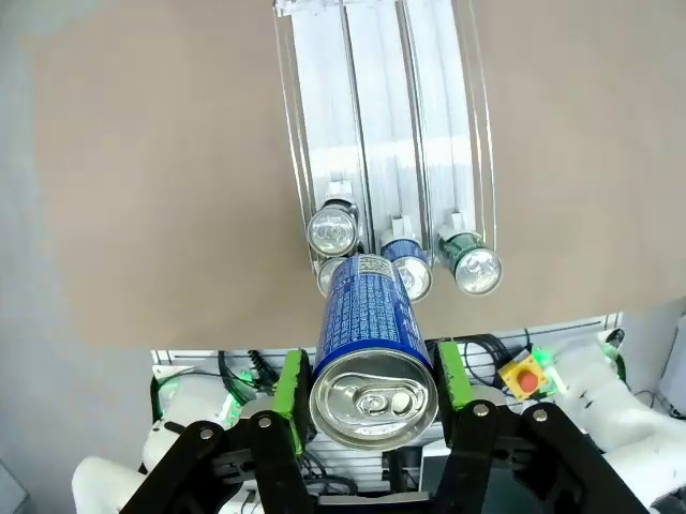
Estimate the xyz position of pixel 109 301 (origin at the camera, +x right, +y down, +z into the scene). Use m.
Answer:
(-0.409, 0.070, 0.599)

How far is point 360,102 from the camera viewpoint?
0.47 metres

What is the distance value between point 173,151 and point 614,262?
701 mm

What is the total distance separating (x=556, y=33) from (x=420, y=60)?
0.21m

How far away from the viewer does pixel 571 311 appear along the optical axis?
21.46 inches

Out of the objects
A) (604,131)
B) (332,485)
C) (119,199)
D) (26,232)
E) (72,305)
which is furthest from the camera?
(26,232)

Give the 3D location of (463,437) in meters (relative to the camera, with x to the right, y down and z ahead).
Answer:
(0.032, 0.047, 0.092)

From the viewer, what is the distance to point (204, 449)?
9.8cm

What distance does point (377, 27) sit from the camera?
1.441 ft

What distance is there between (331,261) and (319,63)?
26.0cm

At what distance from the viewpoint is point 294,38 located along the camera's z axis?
44.9 cm

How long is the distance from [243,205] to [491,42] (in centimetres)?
41.2

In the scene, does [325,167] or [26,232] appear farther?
[26,232]

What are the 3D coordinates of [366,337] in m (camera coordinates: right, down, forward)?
(0.009, 0.028, 0.142)

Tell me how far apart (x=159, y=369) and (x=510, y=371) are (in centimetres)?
75.1

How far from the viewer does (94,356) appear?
179.2 centimetres

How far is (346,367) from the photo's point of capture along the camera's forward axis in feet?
0.45

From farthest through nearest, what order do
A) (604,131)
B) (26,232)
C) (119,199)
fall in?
1. (26,232)
2. (119,199)
3. (604,131)

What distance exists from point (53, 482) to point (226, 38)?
12.407 feet

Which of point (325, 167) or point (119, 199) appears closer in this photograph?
point (325, 167)

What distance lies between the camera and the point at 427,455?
0.76 meters

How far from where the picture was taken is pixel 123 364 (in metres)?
1.78
